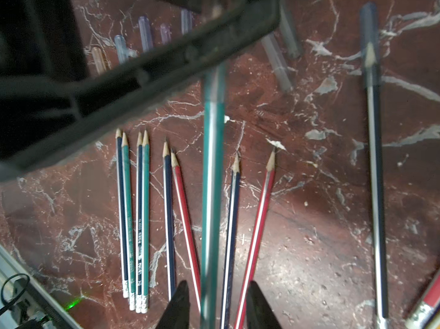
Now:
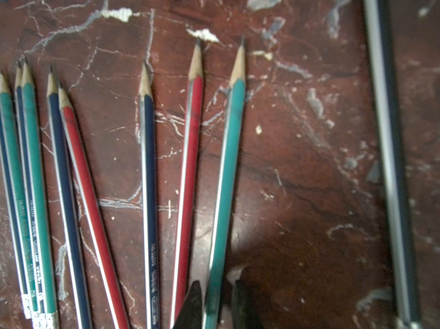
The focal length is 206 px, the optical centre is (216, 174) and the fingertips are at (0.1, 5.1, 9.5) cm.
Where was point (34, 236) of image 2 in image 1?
[139, 242]
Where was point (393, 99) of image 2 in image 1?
[381, 203]
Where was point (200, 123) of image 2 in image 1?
[270, 193]
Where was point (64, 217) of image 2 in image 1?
[166, 233]
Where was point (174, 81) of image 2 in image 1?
[254, 165]
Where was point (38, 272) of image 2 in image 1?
[139, 267]
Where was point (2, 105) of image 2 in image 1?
[124, 154]
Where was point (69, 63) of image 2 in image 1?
[179, 136]
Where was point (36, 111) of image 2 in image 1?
[149, 161]
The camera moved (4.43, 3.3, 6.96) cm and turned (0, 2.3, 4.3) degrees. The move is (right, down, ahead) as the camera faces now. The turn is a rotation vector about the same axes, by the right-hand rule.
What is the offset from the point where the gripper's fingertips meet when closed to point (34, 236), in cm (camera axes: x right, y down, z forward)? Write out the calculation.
Same point in image 1: (139, 242)
Lens distortion: small
Without the rotation = (139, 242) rotated by (0, -2.3, -4.3) degrees = (135, 249)
Parallax in x = 135 - 34 = 101 px
Pixels from centre = 135 - 216 = -81 px
Depth = (focal length × move right - pixels from centre × move ahead) / parallax = (206 × 4.43 - (-81) × 6.96) / 101 = (912.58 - (-563.76)) / 101 = 1476.34 / 101 = 14.6 cm
Right of the camera ≈ -12.9 cm
Down from the camera ≈ 4.1 cm
Offset = (right, down, depth) - fingertips = (-12.9, 4.1, 14.6) - (0.1, 5.1, 9.5) = (-13.0, -1.0, 5.1) cm
Between the fingers? no
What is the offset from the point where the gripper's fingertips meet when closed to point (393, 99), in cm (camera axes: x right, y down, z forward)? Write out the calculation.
Same point in image 1: (381, 203)
Lens distortion: small, but non-square pixels can throw off triangulation
Estimated depth ≈ 6.8 cm
Right of the camera ≈ 5.8 cm
Down from the camera ≈ -2.3 cm
Offset = (right, down, depth) - fingertips = (5.8, -2.3, 6.8) - (0.1, 5.1, 9.5) = (5.7, -7.4, -2.7) cm
Between the fingers? no
